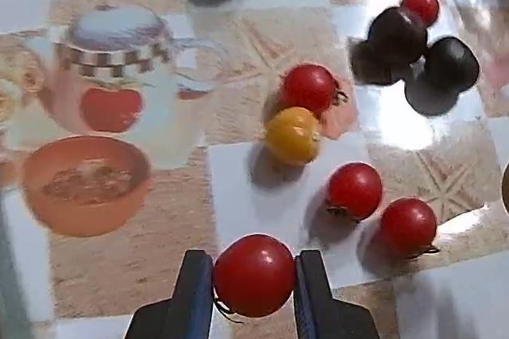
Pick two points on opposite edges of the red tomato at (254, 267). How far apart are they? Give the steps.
True span ≈ 2.1 cm
Opposite edges: (254, 234), (254, 318)
Apparent span = 318 - 234 = 84 px
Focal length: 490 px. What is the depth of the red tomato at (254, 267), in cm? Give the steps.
Distance from the camera = focal length × true span / apparent span = 490 × 2.1 / 84 = 12.2 cm
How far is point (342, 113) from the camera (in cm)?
20.5
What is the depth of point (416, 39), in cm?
19.9
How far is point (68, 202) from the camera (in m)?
0.180
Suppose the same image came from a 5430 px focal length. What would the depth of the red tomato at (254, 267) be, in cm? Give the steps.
Distance from the camera = focal length × true span / apparent span = 5430 × 2.1 / 84 = 135.8 cm
